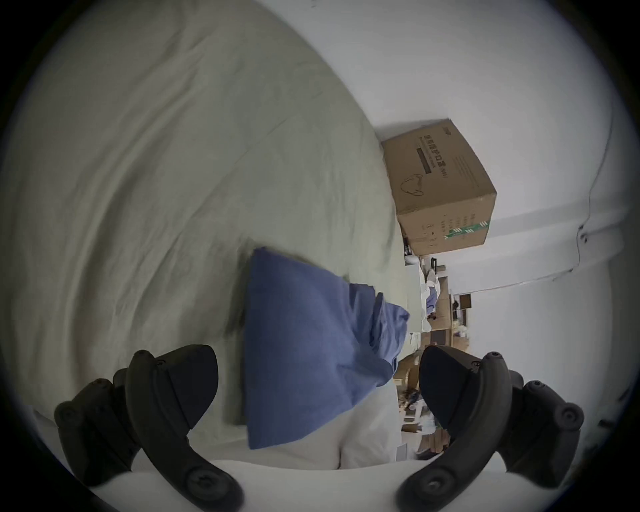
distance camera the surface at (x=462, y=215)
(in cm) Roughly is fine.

72 cm.

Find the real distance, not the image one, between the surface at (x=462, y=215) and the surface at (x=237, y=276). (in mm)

956 mm.

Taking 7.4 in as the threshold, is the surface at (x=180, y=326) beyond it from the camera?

No.

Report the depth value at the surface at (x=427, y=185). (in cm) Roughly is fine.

76 cm.

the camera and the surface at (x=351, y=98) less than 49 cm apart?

No.

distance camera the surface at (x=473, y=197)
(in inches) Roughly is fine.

24 in.

